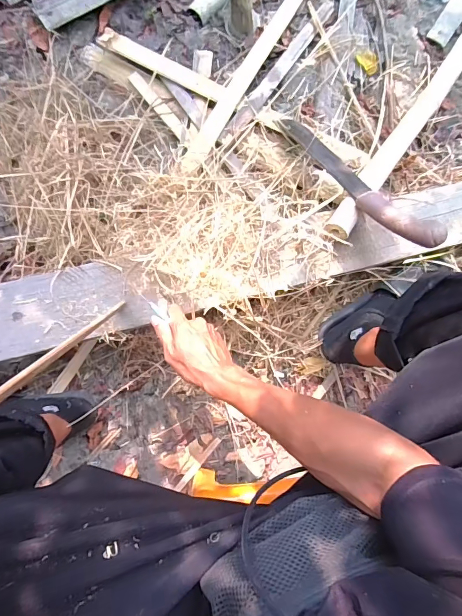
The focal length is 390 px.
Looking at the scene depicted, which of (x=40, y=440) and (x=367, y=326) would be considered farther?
(x=367, y=326)

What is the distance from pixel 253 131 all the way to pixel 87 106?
323 millimetres

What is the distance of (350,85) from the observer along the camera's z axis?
0.80 meters

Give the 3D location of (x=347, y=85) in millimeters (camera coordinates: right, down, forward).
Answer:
(236, -450, 800)

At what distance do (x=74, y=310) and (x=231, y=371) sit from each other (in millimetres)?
259

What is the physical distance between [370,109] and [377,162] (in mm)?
230

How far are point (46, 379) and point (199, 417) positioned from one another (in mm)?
295

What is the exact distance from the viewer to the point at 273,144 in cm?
77.3

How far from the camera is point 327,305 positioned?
0.70 m

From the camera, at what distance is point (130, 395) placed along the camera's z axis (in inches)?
28.72

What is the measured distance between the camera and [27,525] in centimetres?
30.2

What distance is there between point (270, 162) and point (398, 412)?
54.6 cm

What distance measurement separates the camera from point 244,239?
1.947 feet

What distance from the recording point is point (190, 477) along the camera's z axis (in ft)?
2.32

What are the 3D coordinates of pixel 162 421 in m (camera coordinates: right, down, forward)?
(-0.126, 0.210, 0.722)

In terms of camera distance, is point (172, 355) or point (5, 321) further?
point (5, 321)

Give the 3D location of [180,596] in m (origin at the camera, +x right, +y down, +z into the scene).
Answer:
(-0.042, 0.237, 0.321)

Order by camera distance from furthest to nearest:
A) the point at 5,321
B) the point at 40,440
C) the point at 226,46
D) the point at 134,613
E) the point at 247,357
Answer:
the point at 226,46 → the point at 247,357 → the point at 5,321 → the point at 40,440 → the point at 134,613

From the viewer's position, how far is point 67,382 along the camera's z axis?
28.27 inches

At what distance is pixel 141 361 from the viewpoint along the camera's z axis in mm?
718

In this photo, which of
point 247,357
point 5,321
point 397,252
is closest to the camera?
point 5,321

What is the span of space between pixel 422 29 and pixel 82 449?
110.1 centimetres

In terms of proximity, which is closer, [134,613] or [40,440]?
[134,613]
